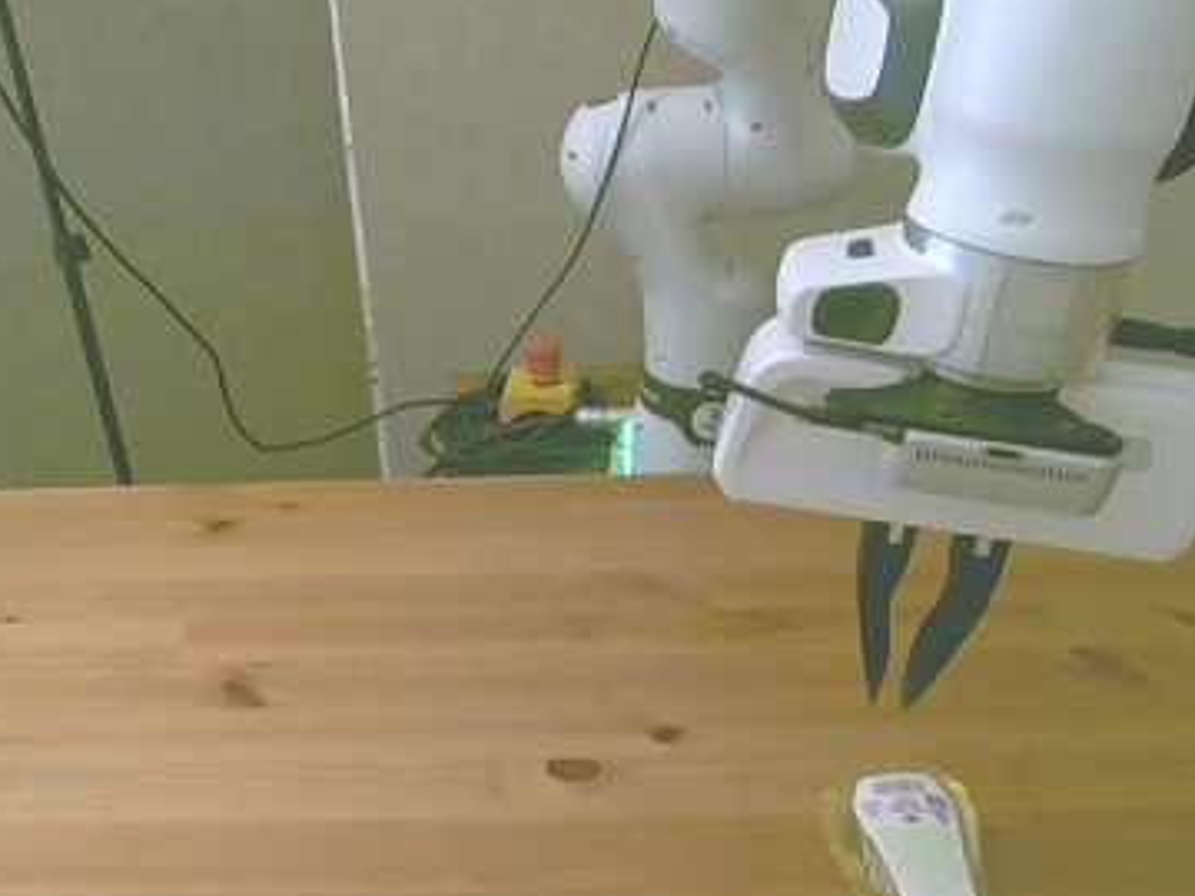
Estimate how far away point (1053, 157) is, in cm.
44.5
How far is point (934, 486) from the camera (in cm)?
53.8
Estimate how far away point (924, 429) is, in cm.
52.9
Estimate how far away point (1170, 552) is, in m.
0.535
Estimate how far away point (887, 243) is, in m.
0.516
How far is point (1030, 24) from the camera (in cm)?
43.0
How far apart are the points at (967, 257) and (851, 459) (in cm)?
9.8
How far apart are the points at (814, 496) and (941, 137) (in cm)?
14.9
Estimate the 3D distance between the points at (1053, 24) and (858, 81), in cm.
9.7
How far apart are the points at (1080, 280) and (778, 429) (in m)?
0.126
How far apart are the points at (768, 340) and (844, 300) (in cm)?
3.9
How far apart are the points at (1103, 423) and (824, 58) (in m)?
0.193
